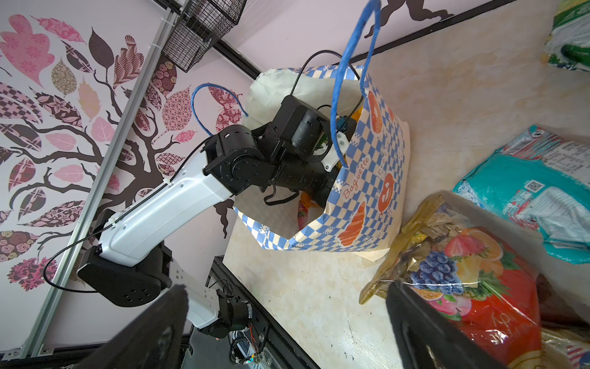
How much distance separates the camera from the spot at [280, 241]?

approx. 26.2 cm

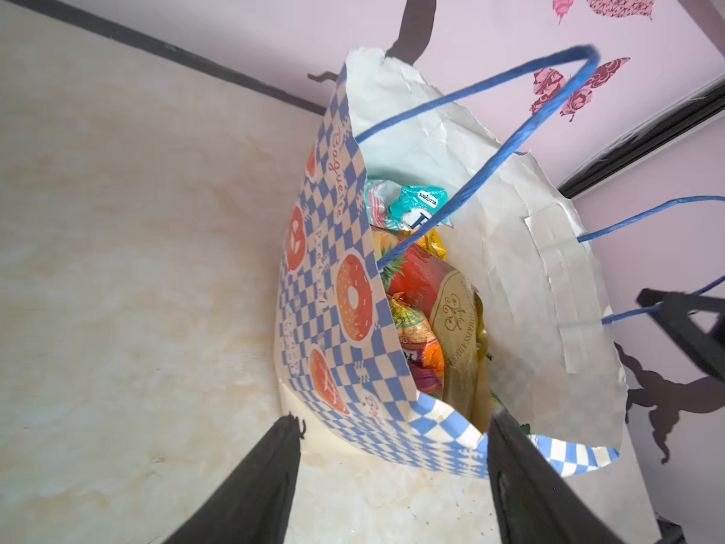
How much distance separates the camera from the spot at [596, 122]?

approx. 64.7 cm

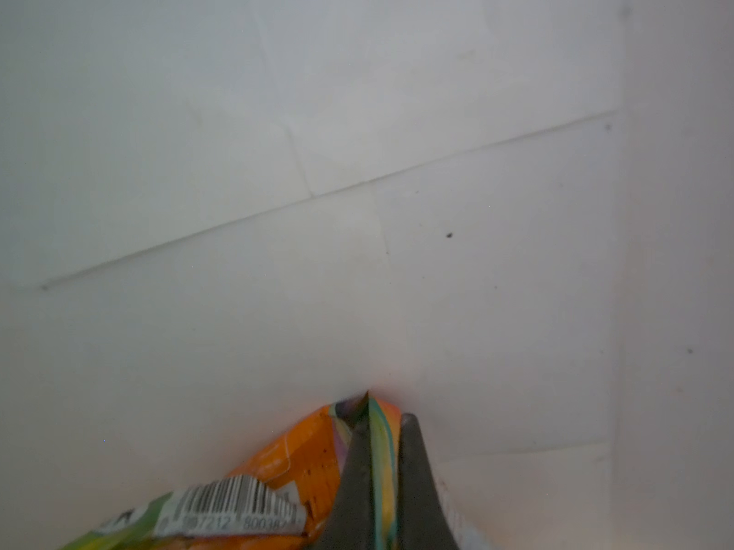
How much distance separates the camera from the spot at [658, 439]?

approx. 10.7 cm

